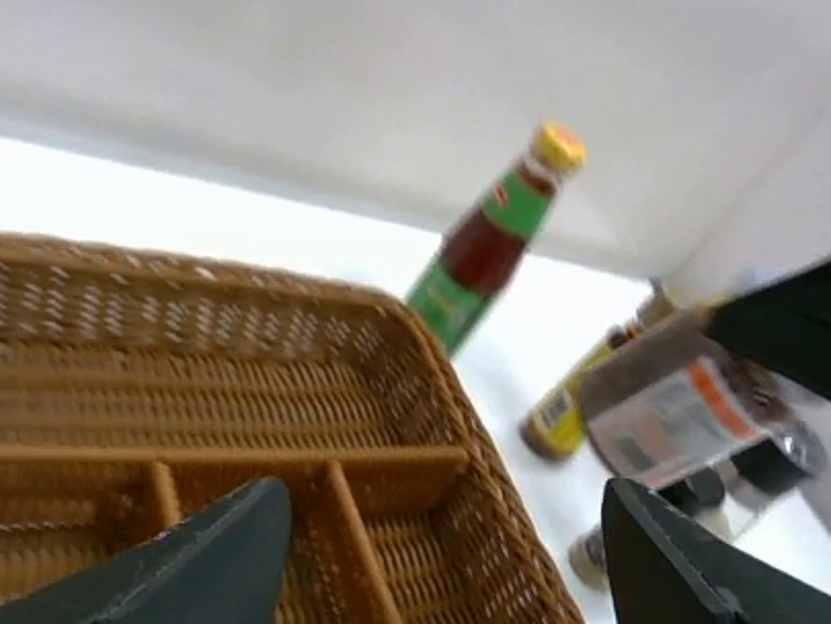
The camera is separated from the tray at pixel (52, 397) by 385 millimetres.
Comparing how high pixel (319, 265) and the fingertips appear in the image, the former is higher.
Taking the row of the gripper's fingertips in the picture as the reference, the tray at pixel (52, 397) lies above it.
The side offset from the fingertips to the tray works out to 197 millimetres to the left.
